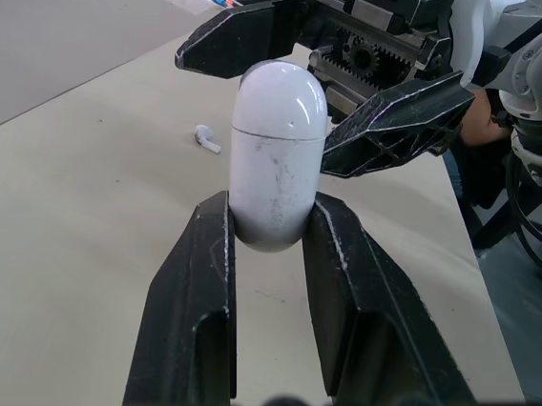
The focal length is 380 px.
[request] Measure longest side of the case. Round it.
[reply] 4 cm
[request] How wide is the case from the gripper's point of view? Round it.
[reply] 2 cm
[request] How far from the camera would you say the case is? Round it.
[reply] 8 cm
